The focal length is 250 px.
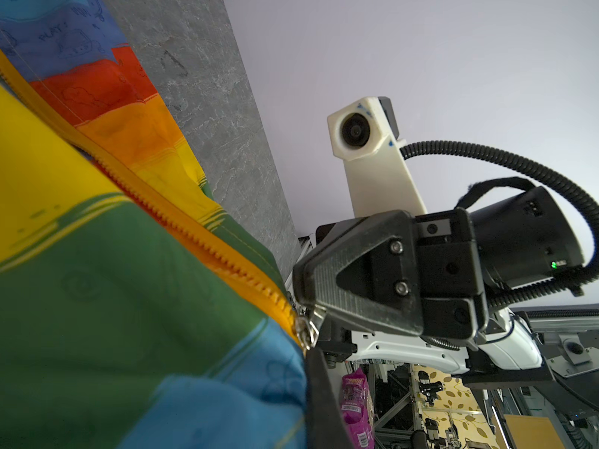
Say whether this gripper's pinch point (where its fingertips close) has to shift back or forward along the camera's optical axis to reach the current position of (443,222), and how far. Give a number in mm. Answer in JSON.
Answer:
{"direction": "forward", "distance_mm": 36}

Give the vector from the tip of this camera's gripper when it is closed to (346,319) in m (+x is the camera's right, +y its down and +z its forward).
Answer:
(0.022, -0.012, 0.014)

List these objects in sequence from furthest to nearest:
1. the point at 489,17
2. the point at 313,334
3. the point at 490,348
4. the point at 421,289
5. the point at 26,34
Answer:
the point at 489,17 → the point at 490,348 → the point at 26,34 → the point at 421,289 → the point at 313,334

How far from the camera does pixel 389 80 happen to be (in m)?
0.547

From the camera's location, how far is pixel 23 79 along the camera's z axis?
186mm

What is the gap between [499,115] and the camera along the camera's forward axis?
0.526m

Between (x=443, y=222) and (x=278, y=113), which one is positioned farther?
(x=278, y=113)

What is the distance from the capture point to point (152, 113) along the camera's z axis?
297 millimetres

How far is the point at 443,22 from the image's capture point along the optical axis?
0.492 metres

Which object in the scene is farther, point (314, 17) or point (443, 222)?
point (314, 17)

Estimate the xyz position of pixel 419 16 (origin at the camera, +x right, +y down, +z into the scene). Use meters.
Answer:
(0.237, -0.384, 0.497)

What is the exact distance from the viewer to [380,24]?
513 millimetres

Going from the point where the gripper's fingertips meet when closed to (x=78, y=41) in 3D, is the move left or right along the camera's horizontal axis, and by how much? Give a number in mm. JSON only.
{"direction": "left", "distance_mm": 198}

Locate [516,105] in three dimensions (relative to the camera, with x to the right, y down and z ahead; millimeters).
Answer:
(438, -225, 514)

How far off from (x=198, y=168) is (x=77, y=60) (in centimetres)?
16.5

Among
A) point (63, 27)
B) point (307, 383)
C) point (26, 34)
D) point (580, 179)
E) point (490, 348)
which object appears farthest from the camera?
point (580, 179)

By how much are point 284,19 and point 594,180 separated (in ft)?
2.387

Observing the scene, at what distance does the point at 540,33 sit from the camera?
0.464 m

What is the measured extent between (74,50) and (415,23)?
56.6 centimetres

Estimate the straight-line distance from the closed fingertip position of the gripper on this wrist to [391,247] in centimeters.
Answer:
7.0

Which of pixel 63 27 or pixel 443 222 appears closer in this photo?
pixel 443 222

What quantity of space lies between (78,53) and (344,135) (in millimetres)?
252

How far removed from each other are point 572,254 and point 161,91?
42.8cm

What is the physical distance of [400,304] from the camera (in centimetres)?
12.1

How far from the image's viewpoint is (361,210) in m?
0.158

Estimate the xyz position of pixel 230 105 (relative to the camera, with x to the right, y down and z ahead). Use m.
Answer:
(-0.133, -0.215, 0.482)

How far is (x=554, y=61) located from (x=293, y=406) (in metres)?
0.708
